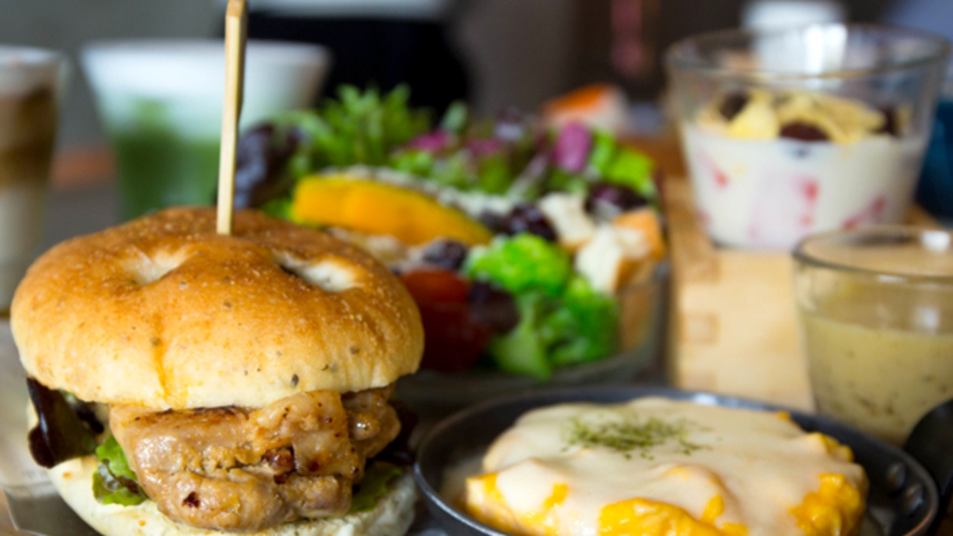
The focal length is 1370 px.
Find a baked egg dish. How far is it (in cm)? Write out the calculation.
Location: (672, 486)
Opposite edges: (470, 478), (866, 494)
Span in the image = sqrt((866 - 470)^2 + (494 - 478)^2) = 396 px
Real span ≈ 9.5 cm
Depth = focal length * real span / span in the image = 1370 * 9.5 / 396 = 32.9 cm
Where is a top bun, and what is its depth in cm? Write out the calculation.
Location: (210, 313)
Opposite edges: (12, 313), (416, 317)
Span in the image = sqrt((416 - 12)^2 + (317 - 313)^2) = 404 px
Real span ≈ 9.8 cm
Depth = focal length * real span / span in the image = 1370 * 9.8 / 404 = 33.2 cm
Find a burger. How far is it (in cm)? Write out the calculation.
Location: (221, 391)
Opposite edges: (19, 286), (411, 492)
Span in the image = sqrt((411 - 19)^2 + (492 - 286)^2) = 443 px
Real span ≈ 10.6 cm
Depth = focal length * real span / span in the image = 1370 * 10.6 / 443 = 32.8 cm
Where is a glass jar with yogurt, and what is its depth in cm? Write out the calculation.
Location: (804, 127)
Opposite edges: (685, 156), (936, 94)
Span in the image = sqrt((936 - 685)^2 + (156 - 94)^2) = 259 px
Real span ≈ 8.8 cm
Depth = focal length * real span / span in the image = 1370 * 8.8 / 259 = 46.5 cm
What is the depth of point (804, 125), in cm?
45.1
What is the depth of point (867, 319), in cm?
39.7
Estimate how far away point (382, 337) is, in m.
0.343
